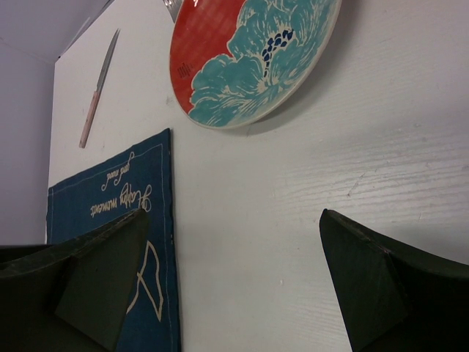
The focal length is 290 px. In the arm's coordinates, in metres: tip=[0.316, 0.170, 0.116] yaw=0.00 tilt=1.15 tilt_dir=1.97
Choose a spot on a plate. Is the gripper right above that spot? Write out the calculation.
Plate: pixel (242, 54)
Where the gripper would land: (325, 216)
Gap right in the picture ≈ -0.076 m
Gap up in the picture ≈ 0.166 m
Picture right, in the arm's axes = (cos(yaw), sin(yaw)) = (cos(0.00), sin(0.00)) = (1.000, 0.000)
Picture up, in the arm's axes = (-sin(yaw), cos(yaw)) = (0.000, 1.000)
Move = gap right × picture right + gap up × picture up = -0.076 × (1.000, 0.000) + 0.166 × (0.000, 1.000) = (-0.076, 0.166) m
Target = tip + move = (0.316, 0.170) + (-0.076, 0.166) = (0.240, 0.336) m
Length of the move = √((-0.076)² + 0.166²) = 0.183 m
Lined up (within 0.02 m)? 0.183 ≥ 0.02, so no
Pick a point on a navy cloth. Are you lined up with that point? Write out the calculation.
Navy cloth: pixel (134, 180)
Where the gripper would land: (325, 216)
Gap right in the picture ≈ -0.287 m
Gap up in the picture ≈ 0.054 m
Picture right, in the arm's axes = (cos(yaw), sin(yaw)) = (cos(0.00), sin(0.00)) = (1.000, 0.000)
Picture up, in the arm's axes = (-sin(yaw), cos(yaw)) = (0.000, 1.000)
Move = gap right × picture right + gap up × picture up = -0.287 × (1.000, 0.000) + 0.054 × (0.000, 1.000) = (-0.287, 0.054) m
Target = tip + move = (0.316, 0.170) + (-0.287, 0.054) = (0.029, 0.224) m
Length of the move = √((-0.287)² + 0.054²) = 0.292 m
Lined up (within 0.02 m)? 0.292 ≥ 0.02, so no
